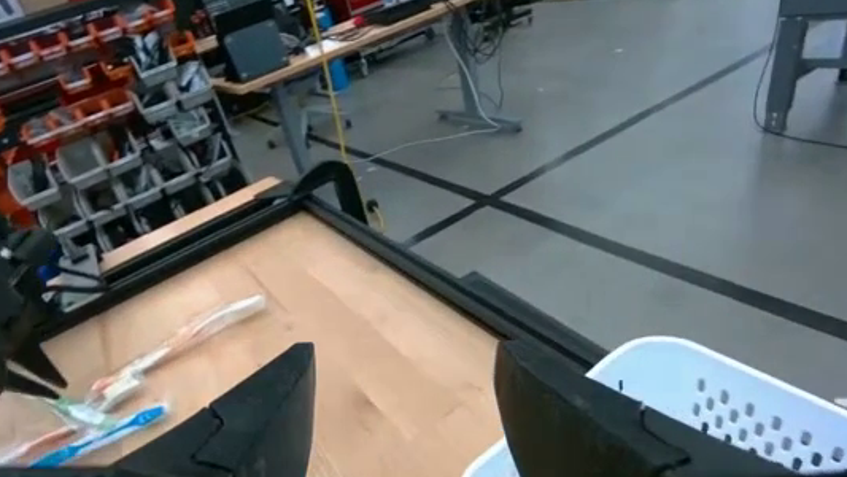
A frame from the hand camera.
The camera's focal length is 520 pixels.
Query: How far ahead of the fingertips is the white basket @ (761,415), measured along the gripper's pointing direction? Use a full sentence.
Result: The fingertips would draw even with the white basket @ (761,415) after a forward move of 99 millimeters.
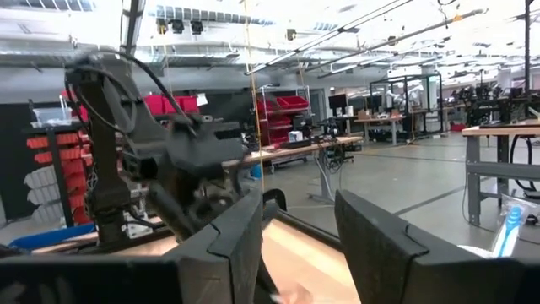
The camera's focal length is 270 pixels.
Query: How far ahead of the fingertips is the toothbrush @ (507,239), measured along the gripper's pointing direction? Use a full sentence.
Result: The fingertips would draw even with the toothbrush @ (507,239) after a forward move of 133 millimeters.
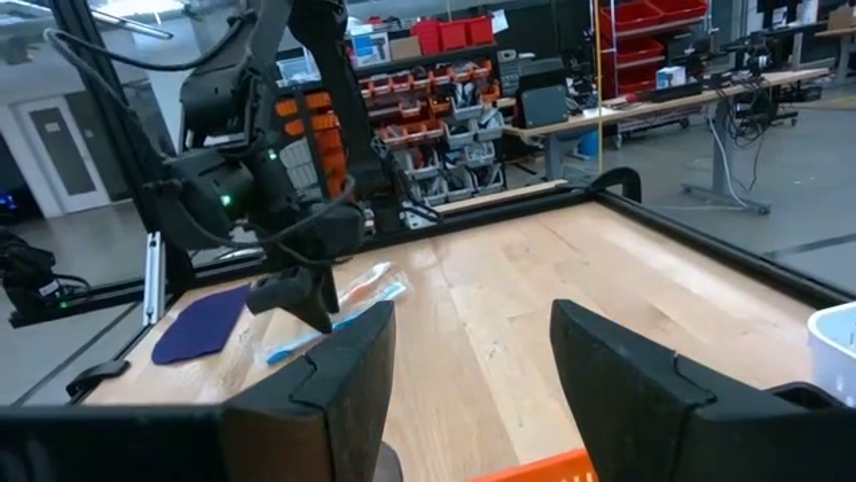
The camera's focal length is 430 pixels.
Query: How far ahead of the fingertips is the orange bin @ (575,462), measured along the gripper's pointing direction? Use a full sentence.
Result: The fingertips would draw even with the orange bin @ (575,462) after a forward move of 71 millimeters.
